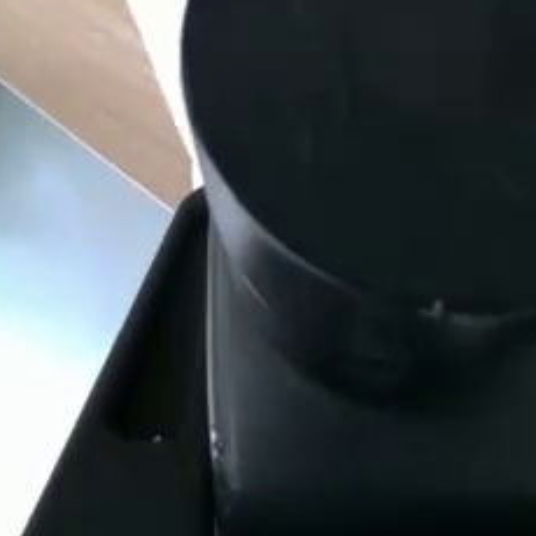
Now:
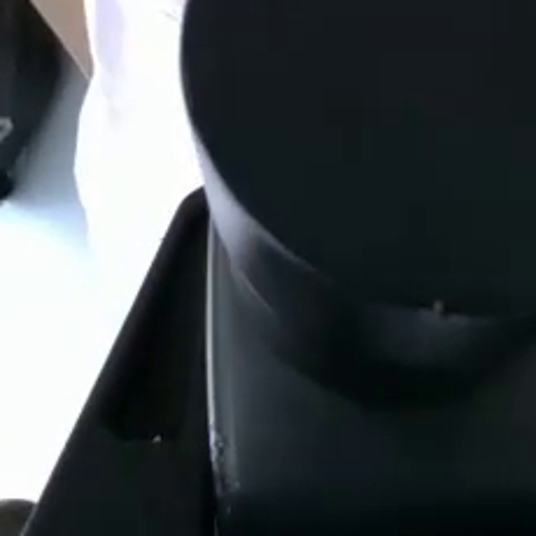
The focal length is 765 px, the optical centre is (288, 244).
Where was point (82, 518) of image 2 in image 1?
on the gripper
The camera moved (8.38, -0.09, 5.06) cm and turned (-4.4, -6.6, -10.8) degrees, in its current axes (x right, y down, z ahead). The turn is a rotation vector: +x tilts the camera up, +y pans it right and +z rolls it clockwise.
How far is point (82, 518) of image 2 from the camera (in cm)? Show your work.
Same point in image 1: it moves with the camera, so can't triangulate
Estimated depth ~ 7.3 cm
